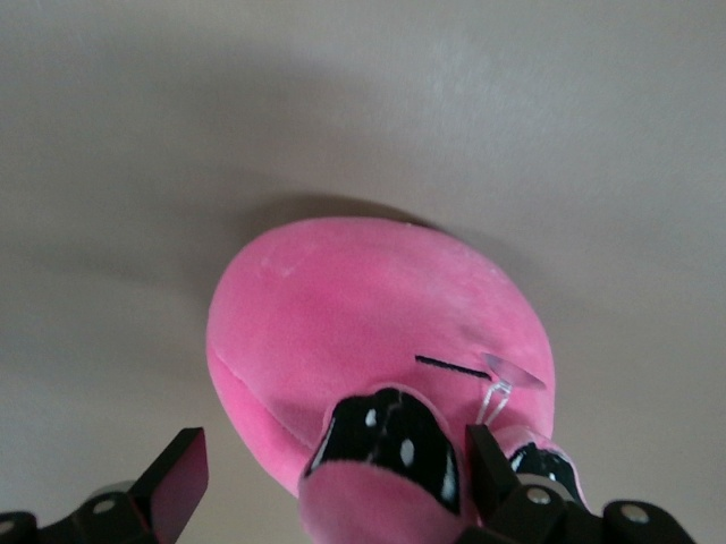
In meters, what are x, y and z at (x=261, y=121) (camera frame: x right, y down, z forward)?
(-0.058, -0.084, 0.242)

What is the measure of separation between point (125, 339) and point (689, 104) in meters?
0.373

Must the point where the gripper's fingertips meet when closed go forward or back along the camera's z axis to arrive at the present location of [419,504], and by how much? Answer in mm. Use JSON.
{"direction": "back", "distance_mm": 41}

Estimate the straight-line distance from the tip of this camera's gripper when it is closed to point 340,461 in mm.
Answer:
31

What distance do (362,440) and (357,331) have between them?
0.058 m

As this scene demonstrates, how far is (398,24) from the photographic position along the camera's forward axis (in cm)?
22.4

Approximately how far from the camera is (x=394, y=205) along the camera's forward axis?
26.2cm

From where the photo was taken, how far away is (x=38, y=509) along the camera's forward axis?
35.5cm

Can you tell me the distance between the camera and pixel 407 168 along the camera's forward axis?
9.97 inches

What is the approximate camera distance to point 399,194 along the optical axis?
0.259 m

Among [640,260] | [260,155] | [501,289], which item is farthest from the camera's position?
[640,260]

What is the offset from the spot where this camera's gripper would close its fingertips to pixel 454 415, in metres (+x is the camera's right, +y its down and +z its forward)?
(0.045, -0.005, 0.004)

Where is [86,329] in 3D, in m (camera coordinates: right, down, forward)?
(-0.187, 0.037, 0.292)

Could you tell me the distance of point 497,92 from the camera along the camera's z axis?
9.36 inches

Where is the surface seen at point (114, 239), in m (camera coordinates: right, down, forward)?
(-0.154, -0.021, 0.267)

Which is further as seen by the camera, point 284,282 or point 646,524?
point 284,282

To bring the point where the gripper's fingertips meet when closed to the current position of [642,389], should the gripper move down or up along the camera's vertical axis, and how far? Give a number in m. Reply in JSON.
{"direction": "down", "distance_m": 0.025}

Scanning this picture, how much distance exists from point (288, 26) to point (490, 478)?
224 mm

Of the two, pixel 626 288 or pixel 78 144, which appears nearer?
pixel 78 144

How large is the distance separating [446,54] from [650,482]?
1.196 ft

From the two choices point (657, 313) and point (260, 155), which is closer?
point (260, 155)

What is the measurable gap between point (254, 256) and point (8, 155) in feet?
0.523

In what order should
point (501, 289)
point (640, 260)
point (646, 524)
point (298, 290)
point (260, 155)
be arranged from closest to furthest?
point (646, 524) → point (298, 290) → point (501, 289) → point (260, 155) → point (640, 260)

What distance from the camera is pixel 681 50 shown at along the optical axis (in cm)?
23.1

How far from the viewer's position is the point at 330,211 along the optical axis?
26.3cm

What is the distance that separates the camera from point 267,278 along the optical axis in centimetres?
21.2

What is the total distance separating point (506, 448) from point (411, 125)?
17.2 cm
